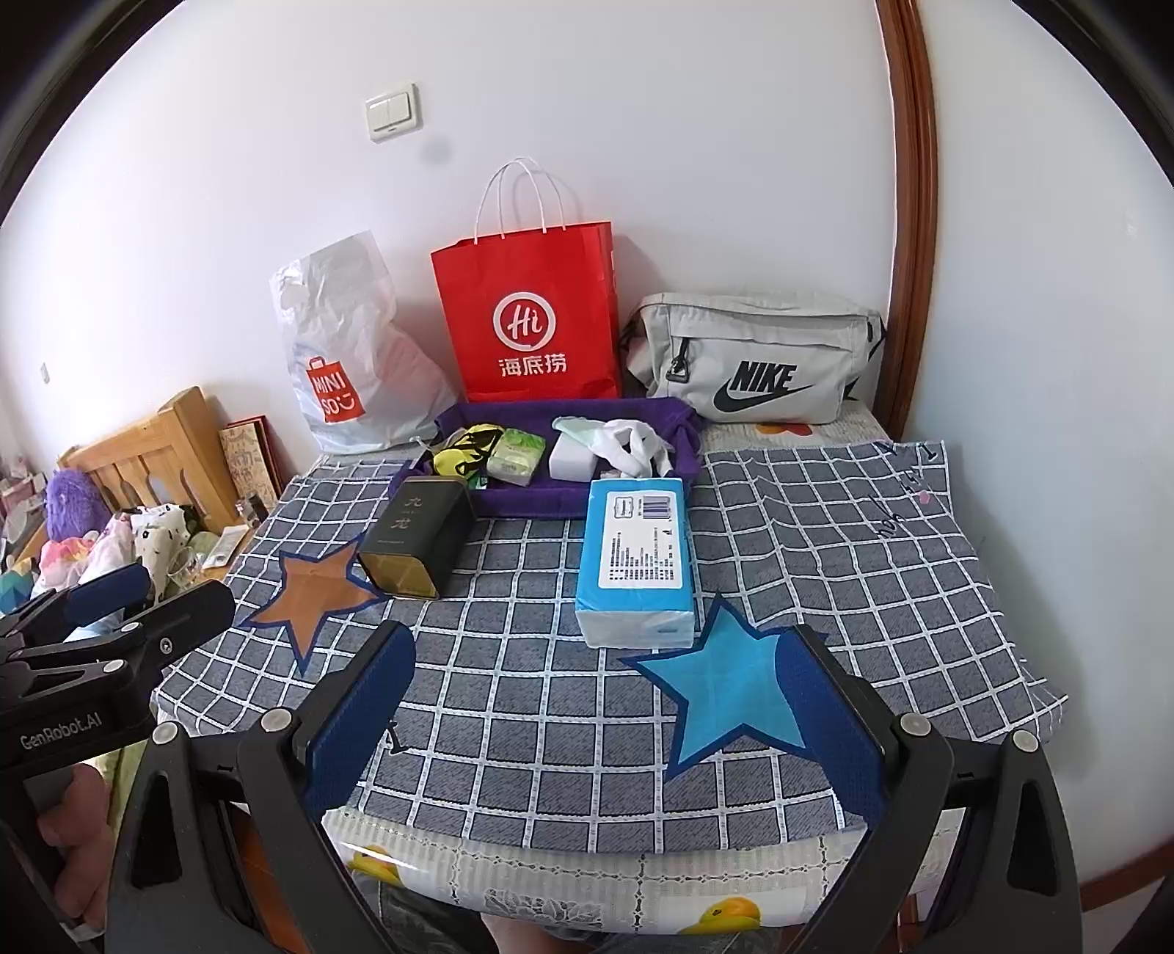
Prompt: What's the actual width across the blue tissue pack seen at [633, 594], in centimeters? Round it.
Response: 9 centimeters

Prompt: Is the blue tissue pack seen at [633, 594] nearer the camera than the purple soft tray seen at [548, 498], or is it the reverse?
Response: the blue tissue pack

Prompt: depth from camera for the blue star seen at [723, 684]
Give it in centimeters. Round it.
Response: 32 centimeters

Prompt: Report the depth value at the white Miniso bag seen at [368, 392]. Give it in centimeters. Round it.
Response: 55 centimeters

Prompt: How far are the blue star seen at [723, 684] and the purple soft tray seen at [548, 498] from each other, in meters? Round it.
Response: 0.26 meters

